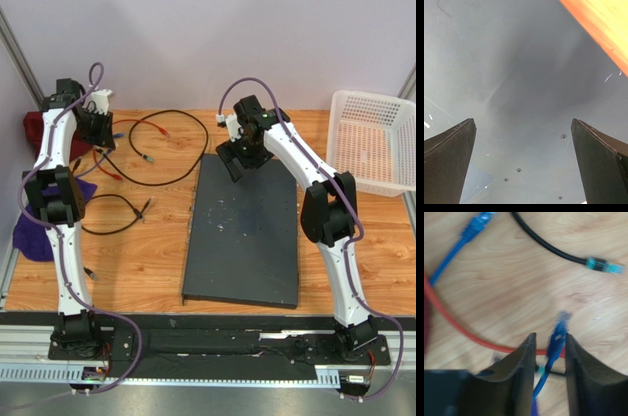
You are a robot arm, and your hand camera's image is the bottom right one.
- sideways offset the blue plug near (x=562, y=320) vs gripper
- 1.3 centimeters to the right
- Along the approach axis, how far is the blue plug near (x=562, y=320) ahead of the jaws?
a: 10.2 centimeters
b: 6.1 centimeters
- b: 6.1 centimeters
